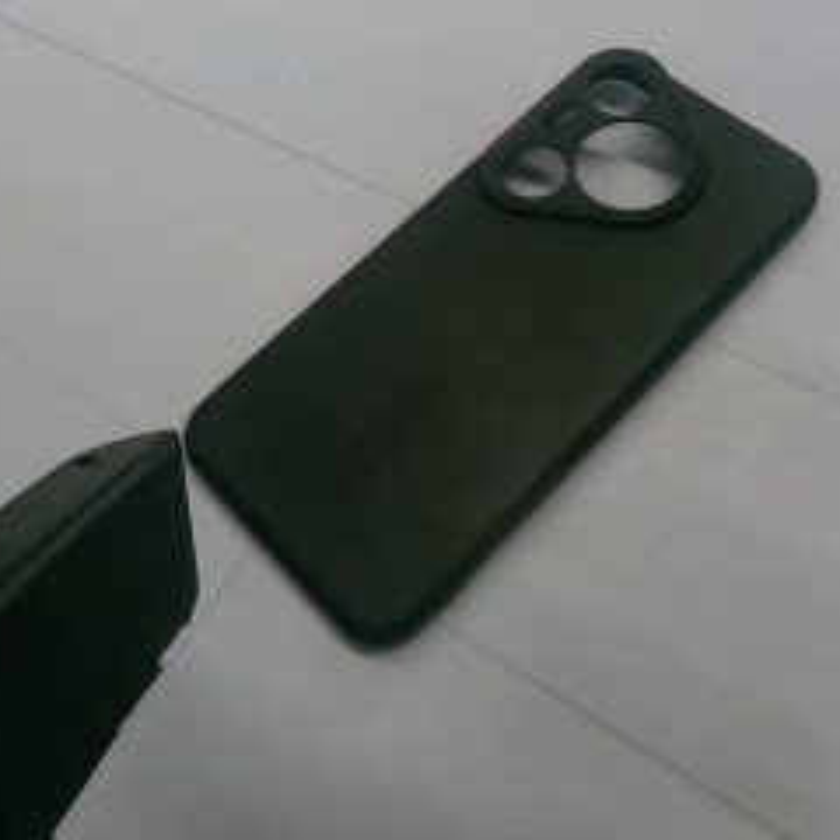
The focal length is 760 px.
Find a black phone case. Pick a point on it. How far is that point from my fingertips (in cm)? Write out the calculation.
Where the fingertips would meet: at (549, 463), depth ≈ 11.2 cm
Black phone case: at (383, 442), depth ≈ 18.1 cm
Forward = object depth - fingertip depth = 18.1 - 11.2 = 6.9 cm
Right of the fingertips ≈ -3.4 cm
Down from the fingertips ≈ -0.1 cm
Total distance = √(forward² + right² + down²) = √(6.9² + (-3.4)² + (-0.1)²) = 7.7 cm
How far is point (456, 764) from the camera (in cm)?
16.2
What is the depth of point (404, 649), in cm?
17.2
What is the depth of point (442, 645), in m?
0.171
